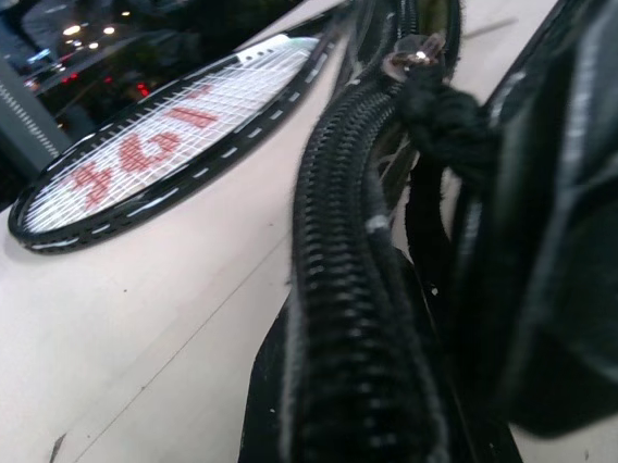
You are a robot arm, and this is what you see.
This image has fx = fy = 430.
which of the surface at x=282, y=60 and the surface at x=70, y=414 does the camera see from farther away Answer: It would be the surface at x=282, y=60.
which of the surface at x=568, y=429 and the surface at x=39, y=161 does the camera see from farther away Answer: It would be the surface at x=39, y=161.
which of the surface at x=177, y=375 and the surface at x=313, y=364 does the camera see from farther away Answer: It would be the surface at x=177, y=375.
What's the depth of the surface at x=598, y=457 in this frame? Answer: About 0.115 metres from the camera.
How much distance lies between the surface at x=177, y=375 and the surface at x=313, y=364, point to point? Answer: Approximately 0.158 metres.
